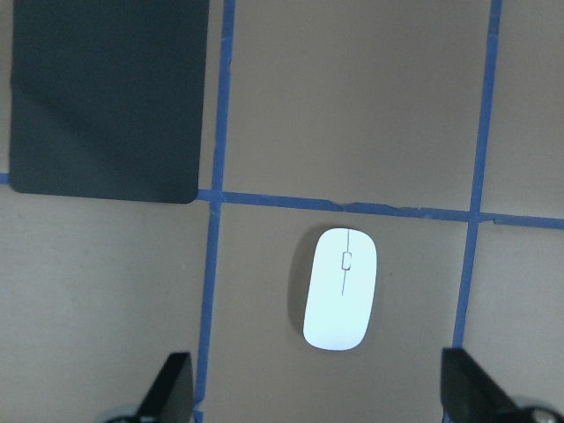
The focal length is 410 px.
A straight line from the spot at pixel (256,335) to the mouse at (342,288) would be 93 millimetres long.
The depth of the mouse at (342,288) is 361 millimetres.
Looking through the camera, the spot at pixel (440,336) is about 392 millimetres away.
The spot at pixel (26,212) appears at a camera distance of 362 millimetres.
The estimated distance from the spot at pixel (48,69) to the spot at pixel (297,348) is 331 millimetres.
